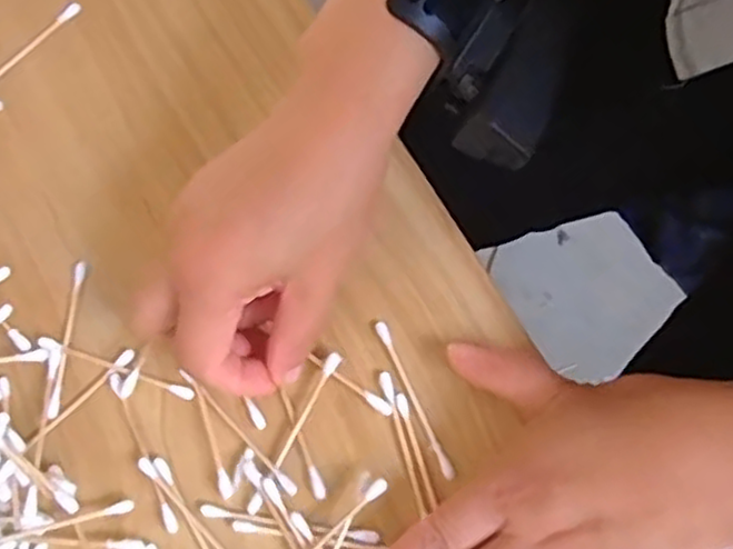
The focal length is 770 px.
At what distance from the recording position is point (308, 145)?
27.2 cm

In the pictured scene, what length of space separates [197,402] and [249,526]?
0.055 metres

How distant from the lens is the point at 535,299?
898 mm

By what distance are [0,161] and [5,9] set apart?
3.52 inches

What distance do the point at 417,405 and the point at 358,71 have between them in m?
0.137

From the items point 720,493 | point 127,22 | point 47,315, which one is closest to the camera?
point 720,493

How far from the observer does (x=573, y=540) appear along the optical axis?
270 millimetres

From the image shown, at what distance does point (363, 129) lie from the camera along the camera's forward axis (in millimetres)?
272

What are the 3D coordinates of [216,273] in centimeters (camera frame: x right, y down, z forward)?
(-5.3, 0.0, 27.0)

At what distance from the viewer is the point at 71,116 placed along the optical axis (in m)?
0.382

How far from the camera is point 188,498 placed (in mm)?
312

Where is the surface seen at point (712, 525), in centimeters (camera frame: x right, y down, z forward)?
(11.4, 8.2, 25.4)

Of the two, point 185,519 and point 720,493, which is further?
point 185,519

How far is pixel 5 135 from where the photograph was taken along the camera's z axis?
14.91 inches

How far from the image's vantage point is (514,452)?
0.286 m

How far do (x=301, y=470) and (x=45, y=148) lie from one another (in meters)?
0.203

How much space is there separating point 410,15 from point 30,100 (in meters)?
0.218

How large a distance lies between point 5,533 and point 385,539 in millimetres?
151

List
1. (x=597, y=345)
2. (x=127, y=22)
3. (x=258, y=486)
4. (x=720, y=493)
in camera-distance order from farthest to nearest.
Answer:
(x=597, y=345) → (x=127, y=22) → (x=258, y=486) → (x=720, y=493)

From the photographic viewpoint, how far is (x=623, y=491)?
262mm

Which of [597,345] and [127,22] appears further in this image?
[597,345]

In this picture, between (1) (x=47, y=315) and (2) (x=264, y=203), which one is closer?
(2) (x=264, y=203)

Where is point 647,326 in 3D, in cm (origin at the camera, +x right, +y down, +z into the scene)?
(30.5, 5.6, 83.7)
